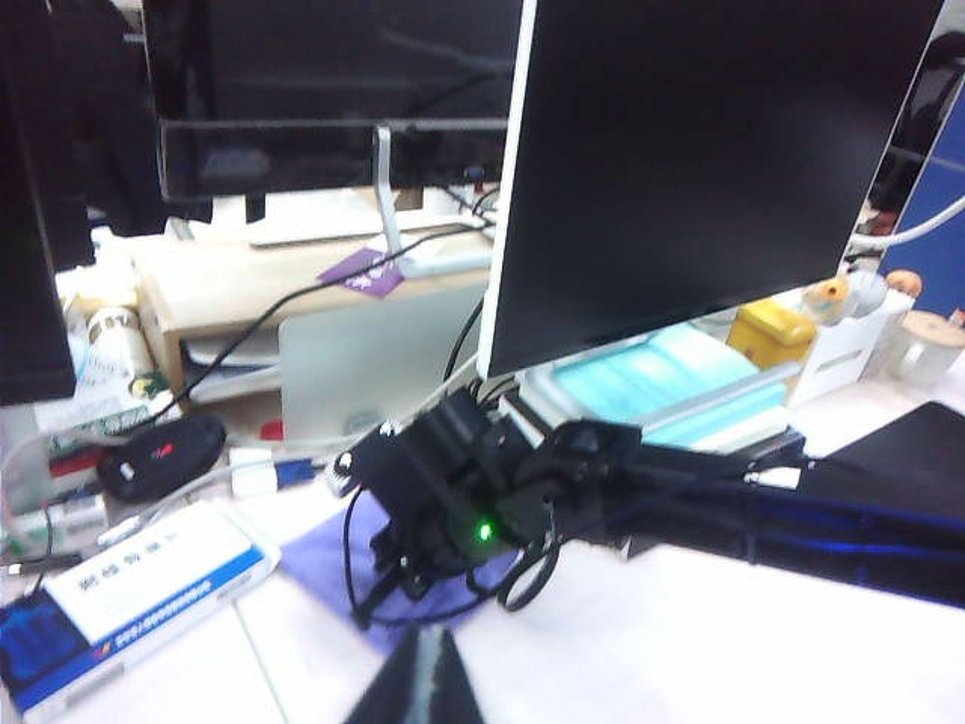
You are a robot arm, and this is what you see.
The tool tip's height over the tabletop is 0.403 metres.
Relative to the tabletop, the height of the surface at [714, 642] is 0.000 metres.
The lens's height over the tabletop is 0.486 metres.
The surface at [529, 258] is 0.285 metres above the tabletop.
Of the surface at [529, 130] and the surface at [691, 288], the surface at [529, 130] is higher.
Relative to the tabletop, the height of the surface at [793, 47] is 0.439 metres.
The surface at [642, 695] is 0.000 metres above the tabletop.
